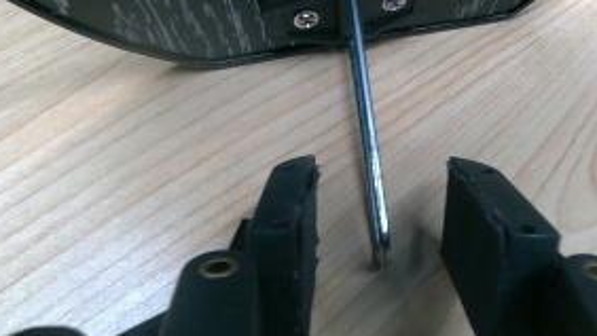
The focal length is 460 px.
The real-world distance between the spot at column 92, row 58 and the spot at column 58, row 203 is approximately 5.3 centimeters.
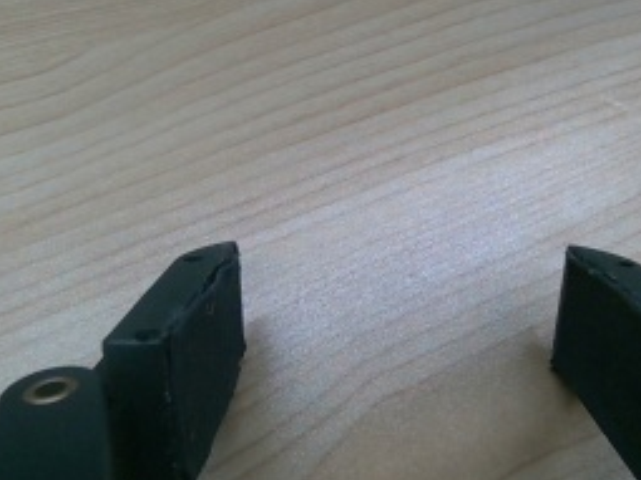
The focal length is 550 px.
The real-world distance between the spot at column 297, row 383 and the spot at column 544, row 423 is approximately 4.6 centimeters.
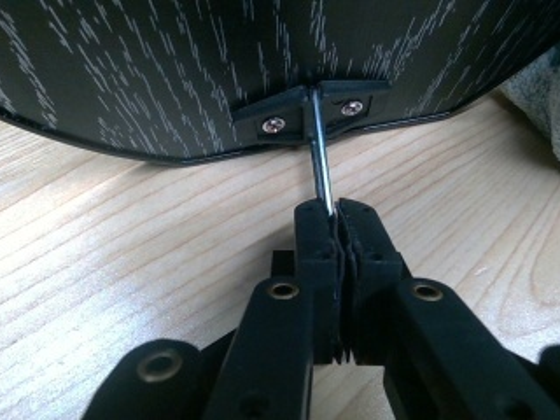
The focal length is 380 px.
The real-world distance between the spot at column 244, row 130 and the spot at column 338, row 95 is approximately 2.5 centimeters.
